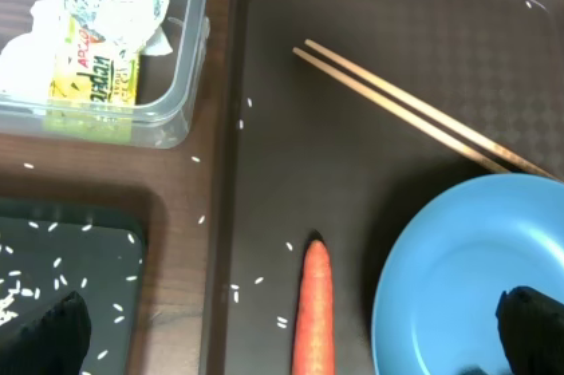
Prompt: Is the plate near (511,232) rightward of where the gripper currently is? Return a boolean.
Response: true

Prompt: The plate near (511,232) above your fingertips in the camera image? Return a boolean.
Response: true

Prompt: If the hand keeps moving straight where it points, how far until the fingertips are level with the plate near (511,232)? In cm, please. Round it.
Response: 19

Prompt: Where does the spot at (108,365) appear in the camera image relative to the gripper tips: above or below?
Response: below

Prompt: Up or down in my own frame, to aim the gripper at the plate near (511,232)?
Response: down

